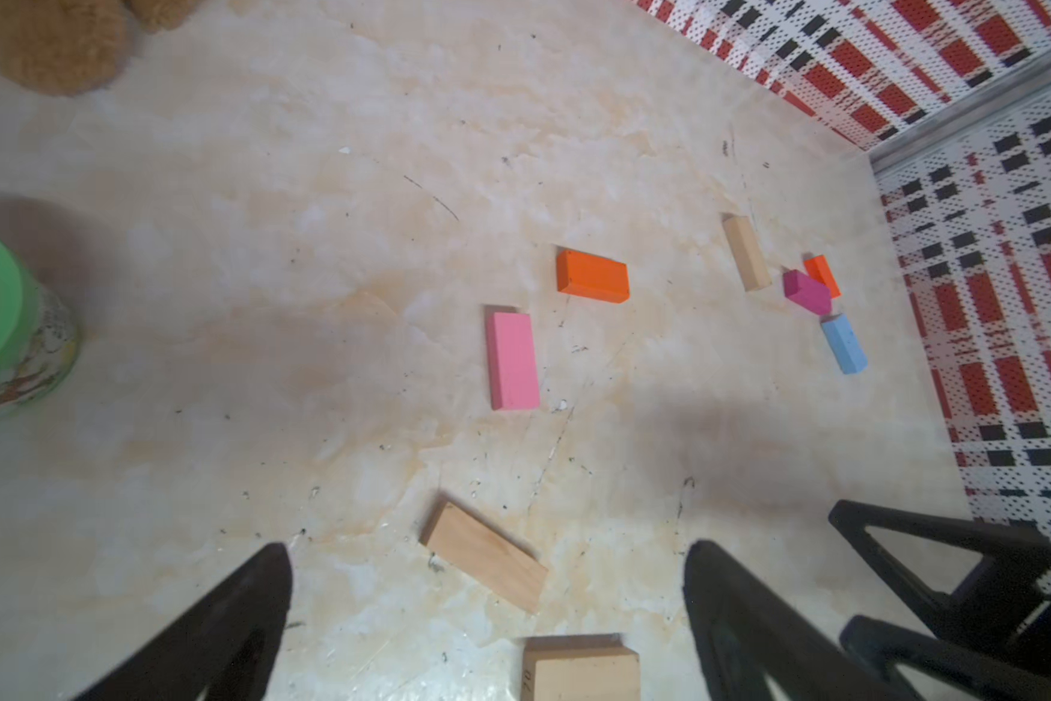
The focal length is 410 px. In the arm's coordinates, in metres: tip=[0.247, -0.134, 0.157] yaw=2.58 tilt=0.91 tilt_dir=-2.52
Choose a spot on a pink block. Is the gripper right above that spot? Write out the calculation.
Pink block: pixel (510, 328)
Spot straight below the gripper: (369, 525)
Error right in the picture ≈ 0.079 m
Error up in the picture ≈ 0.112 m
Picture right, in the arm's axes = (cos(yaw), sin(yaw)) = (cos(2.58), sin(2.58)) = (-0.846, 0.533)
Picture up, in the arm's axes = (-sin(yaw), cos(yaw)) = (-0.533, -0.846)
Move = error right × picture right + error up × picture up = 0.079 × (-0.846, 0.533) + 0.112 × (-0.533, -0.846) = (-0.127, -0.053) m
Goal = tip + move = (0.247, -0.134) + (-0.127, -0.053) = (0.120, -0.187) m
Length of the move = √((-0.127)² + (-0.053)²) = 0.138 m
Lined up (within 0.02 m)? 0.138 ≥ 0.02, so no
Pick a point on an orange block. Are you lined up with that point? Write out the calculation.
Orange block: pixel (590, 275)
Spot straight below the gripper: (369, 525)
Error right in the picture ≈ 0.149 m
Error up in the picture ≈ 0.163 m
Picture right, in the arm's axes = (cos(yaw), sin(yaw)) = (cos(2.58), sin(2.58)) = (-0.846, 0.533)
Picture up, in the arm's axes = (-sin(yaw), cos(yaw)) = (-0.533, -0.846)
Move = error right × picture right + error up × picture up = 0.149 × (-0.846, 0.533) + 0.163 × (-0.533, -0.846) = (-0.213, -0.058) m
Goal = tip + move = (0.247, -0.134) + (-0.213, -0.058) = (0.034, -0.192) m
Length of the move = √((-0.213)² + (-0.058)²) = 0.221 m
Lined up (within 0.02 m)? 0.221 ≥ 0.02, so no
